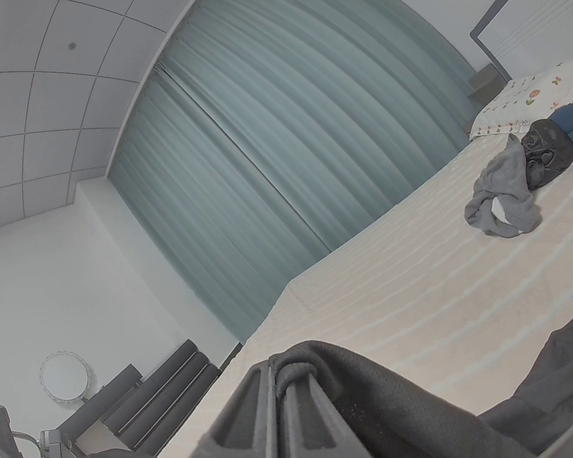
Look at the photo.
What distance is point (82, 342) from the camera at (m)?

1.552 m.

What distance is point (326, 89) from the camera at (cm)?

148.3 cm.

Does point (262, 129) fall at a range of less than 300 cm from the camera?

Yes.

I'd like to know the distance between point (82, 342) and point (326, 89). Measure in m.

3.133 m.

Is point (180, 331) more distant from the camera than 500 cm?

No.

